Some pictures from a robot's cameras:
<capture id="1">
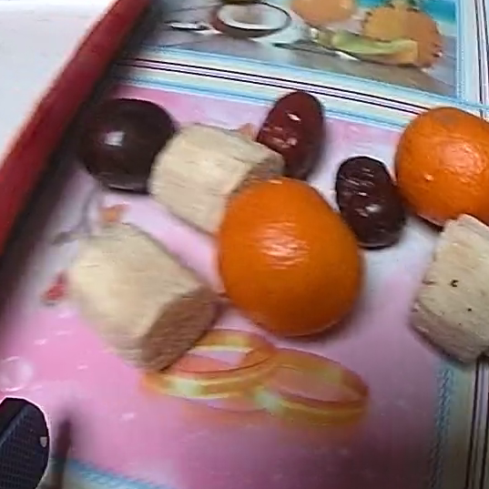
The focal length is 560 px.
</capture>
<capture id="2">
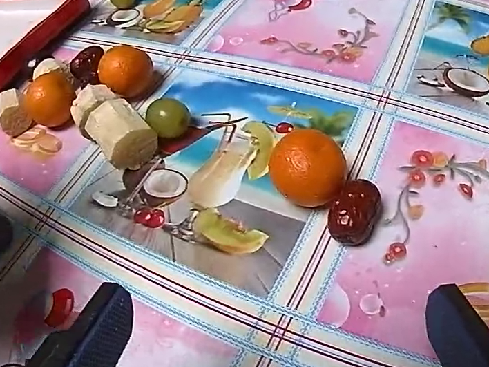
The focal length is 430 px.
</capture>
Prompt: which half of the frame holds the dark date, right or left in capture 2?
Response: right

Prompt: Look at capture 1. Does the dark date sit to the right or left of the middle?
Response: right

